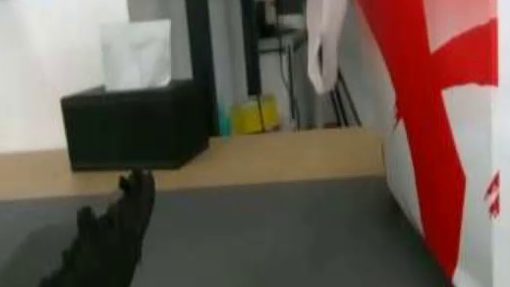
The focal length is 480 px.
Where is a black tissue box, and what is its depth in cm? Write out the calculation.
Location: (150, 129)
Endpoints: (66, 133), (205, 122)
Size in pixels = √((205 − 66)² + (133 − 122)²) = 139 px
Real size ≈ 22.3 cm
Depth = focal length × real size ÷ size in pixels = 480 × 22.3 ÷ 139 = 77.0 cm
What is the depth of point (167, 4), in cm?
105.0
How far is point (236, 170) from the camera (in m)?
0.73
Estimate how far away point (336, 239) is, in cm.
50.5
